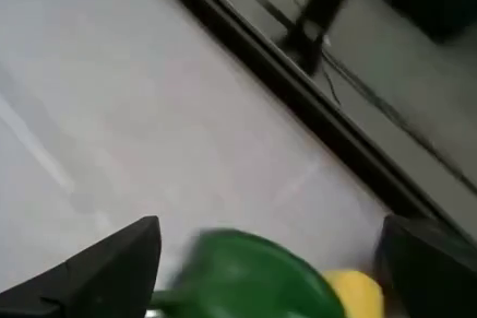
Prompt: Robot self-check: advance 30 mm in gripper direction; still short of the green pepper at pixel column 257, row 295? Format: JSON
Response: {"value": false}

